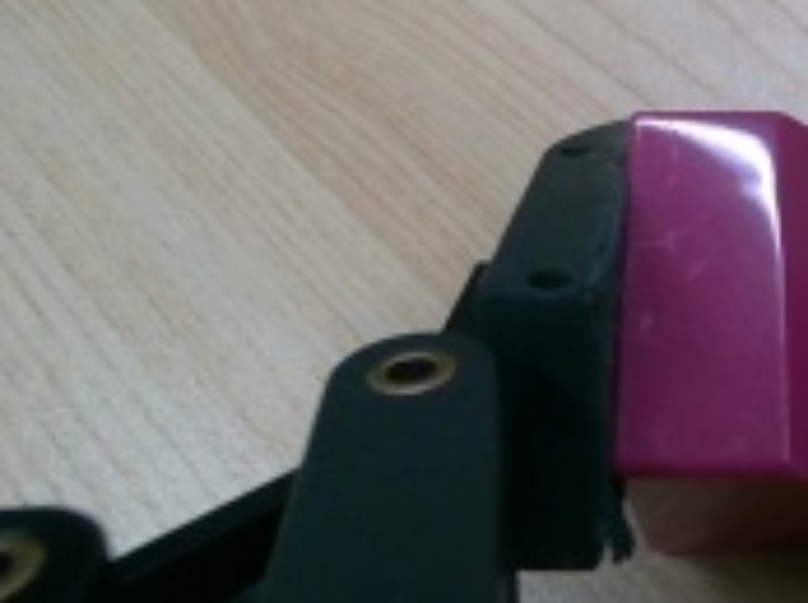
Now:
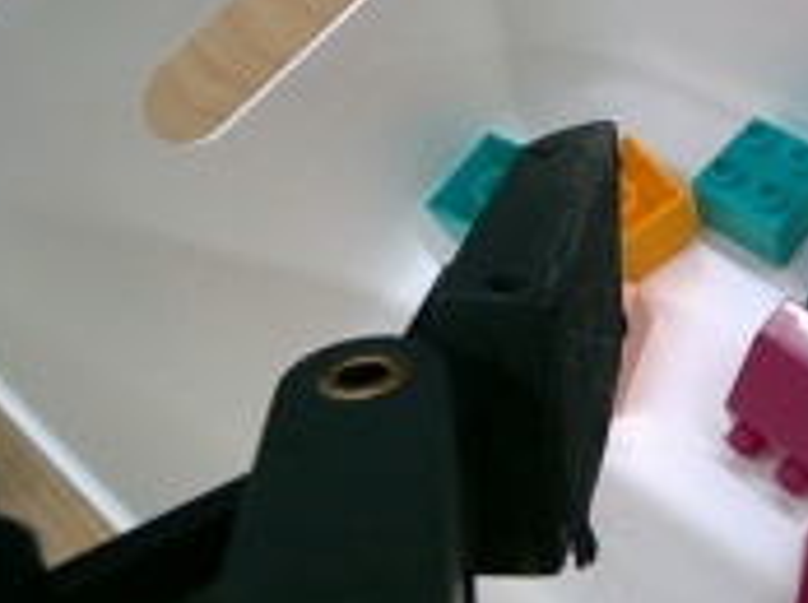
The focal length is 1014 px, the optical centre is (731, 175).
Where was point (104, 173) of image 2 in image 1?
out of view
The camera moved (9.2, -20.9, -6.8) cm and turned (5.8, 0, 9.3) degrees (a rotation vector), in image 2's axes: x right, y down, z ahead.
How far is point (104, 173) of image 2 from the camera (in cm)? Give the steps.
Same point in image 1: out of view, so can't triangulate
Depth by eye ≈ 22.7 cm
